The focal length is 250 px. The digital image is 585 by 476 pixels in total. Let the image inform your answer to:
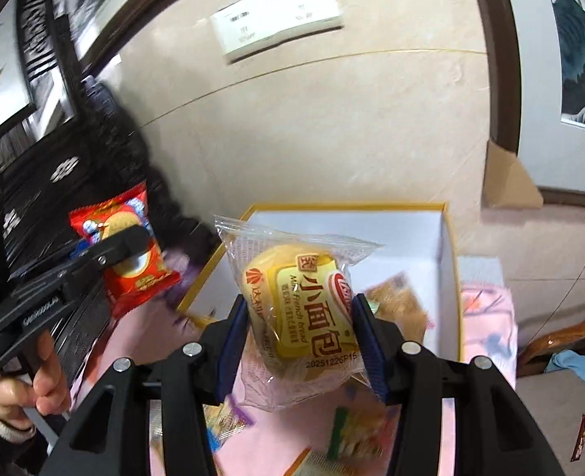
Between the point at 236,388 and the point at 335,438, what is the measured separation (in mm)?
159

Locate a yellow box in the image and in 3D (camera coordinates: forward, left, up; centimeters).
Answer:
[453, 280], at (23.9, -18.0, -4.8)

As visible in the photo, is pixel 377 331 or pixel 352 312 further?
pixel 352 312

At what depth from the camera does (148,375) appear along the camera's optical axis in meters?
0.067

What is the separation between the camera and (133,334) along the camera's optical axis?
0.436m

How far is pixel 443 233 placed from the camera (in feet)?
1.045

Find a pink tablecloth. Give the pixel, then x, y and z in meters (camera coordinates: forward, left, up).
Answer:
[264, 440], at (0.243, 0.038, -0.257)

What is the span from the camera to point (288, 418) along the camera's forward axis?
262mm

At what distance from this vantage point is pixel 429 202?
1.120ft

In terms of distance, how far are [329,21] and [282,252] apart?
0.285 meters

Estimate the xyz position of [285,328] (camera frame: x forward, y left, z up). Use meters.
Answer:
(0.106, 0.003, -0.040)

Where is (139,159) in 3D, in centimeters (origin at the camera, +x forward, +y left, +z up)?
(38.8, 28.3, 14.3)

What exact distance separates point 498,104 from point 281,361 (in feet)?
1.076

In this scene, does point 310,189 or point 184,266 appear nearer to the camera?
point 310,189

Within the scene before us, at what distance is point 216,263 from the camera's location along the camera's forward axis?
0.364 meters

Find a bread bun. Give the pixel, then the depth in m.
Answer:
[301,308], 0.108 m

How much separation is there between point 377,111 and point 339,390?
0.362 metres

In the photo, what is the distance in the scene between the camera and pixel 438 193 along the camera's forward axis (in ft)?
1.070

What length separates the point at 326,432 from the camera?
9.29 inches
